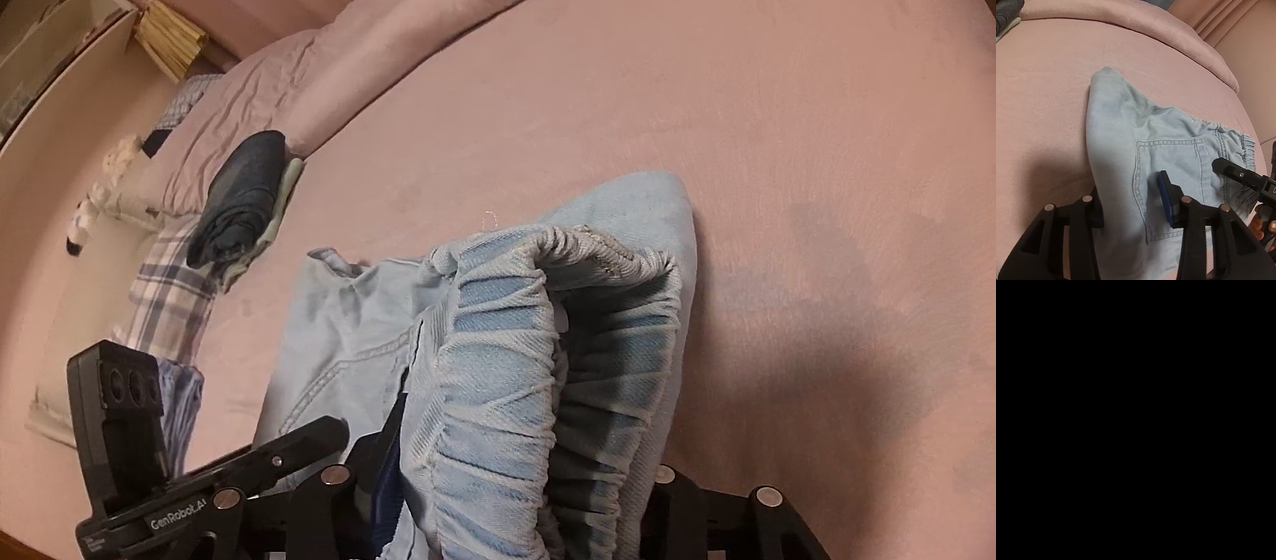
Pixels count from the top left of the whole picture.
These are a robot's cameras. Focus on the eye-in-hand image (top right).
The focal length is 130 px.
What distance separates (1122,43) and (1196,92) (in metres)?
0.21

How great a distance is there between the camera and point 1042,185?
8.5 cm

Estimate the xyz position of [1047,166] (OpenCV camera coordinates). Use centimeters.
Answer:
(-7.6, 2.3, 9.3)

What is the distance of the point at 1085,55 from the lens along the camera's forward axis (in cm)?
17.3

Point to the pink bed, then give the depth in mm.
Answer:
[1042, 97], 114 mm

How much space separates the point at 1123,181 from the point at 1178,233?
82 mm

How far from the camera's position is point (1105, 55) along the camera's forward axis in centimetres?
19.5

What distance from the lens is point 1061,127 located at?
4.47 inches

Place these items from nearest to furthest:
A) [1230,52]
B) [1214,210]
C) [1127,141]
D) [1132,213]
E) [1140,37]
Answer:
[1214,210] < [1132,213] < [1127,141] < [1140,37] < [1230,52]

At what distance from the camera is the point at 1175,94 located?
23.1 cm

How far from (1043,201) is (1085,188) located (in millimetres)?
41

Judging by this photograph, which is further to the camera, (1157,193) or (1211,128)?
(1211,128)

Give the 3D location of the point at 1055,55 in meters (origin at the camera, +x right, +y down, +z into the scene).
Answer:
(-0.127, -0.132, 0.146)

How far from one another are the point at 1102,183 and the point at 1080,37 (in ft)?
0.92

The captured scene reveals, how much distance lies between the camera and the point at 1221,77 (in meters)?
0.50

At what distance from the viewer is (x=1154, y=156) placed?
0.13 m

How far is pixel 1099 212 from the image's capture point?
0.07 m
